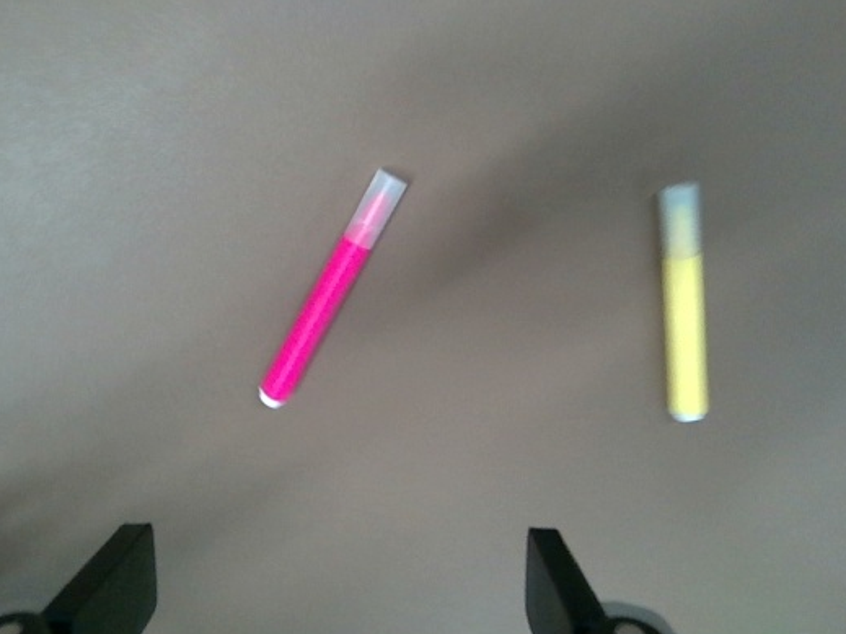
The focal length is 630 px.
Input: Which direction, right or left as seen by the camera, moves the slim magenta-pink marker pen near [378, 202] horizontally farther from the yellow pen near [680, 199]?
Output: left
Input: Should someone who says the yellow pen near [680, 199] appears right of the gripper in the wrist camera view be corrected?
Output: no
